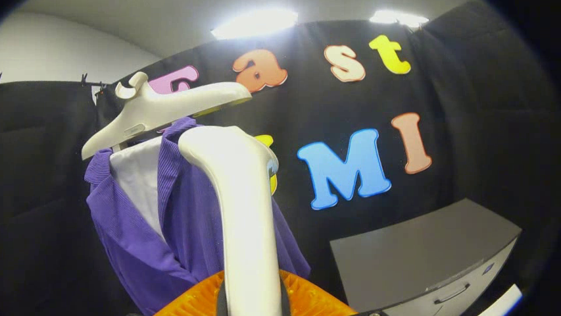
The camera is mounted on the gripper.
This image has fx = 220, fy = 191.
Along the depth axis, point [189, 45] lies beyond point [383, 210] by 1.779 m.
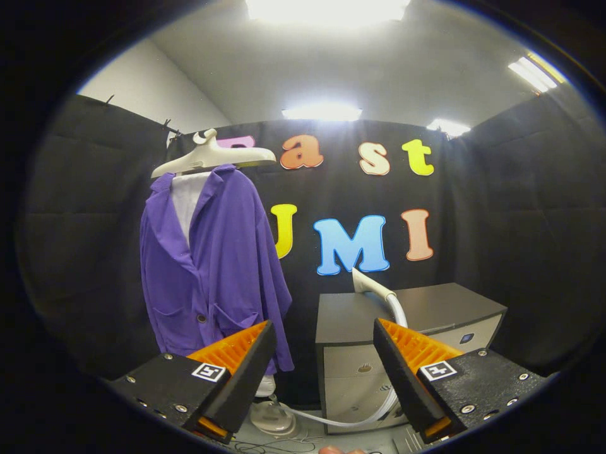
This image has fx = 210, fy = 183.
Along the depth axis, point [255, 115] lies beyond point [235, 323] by 2.517 m.
